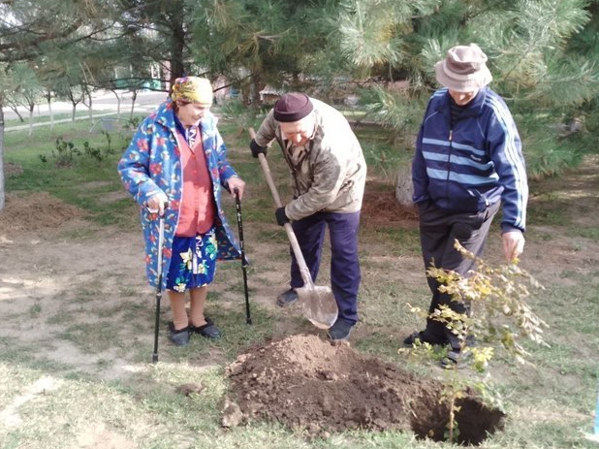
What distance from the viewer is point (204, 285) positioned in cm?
345

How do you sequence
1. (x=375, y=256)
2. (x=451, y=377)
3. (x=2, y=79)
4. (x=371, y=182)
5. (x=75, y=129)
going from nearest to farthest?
(x=451, y=377) < (x=2, y=79) < (x=375, y=256) < (x=371, y=182) < (x=75, y=129)

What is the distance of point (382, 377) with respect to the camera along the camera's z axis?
287 cm

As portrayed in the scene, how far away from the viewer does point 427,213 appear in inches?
123

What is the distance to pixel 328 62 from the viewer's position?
3.90 m

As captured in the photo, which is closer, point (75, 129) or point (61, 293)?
point (61, 293)

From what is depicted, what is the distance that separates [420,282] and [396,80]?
1527mm

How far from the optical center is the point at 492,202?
115 inches

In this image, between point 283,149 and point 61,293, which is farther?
point 61,293

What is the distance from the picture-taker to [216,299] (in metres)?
4.14

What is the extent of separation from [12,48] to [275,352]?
14.5 feet

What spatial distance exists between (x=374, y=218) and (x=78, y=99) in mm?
3239

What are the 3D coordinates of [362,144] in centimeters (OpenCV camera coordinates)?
(48, -62, 459)

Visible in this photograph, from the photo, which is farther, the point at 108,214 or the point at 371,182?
the point at 371,182

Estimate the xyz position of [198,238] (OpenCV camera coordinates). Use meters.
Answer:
(-0.55, 0.07, 3.33)

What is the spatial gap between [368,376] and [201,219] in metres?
1.22

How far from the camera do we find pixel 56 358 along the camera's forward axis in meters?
3.35

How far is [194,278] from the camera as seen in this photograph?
11.1 feet

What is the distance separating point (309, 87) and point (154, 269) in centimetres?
221

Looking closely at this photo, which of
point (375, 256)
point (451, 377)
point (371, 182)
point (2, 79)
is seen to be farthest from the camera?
point (371, 182)

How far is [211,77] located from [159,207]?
8.19 ft

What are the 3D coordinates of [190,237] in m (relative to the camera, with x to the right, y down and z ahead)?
(-0.59, 0.07, 3.28)

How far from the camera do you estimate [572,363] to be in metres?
3.15
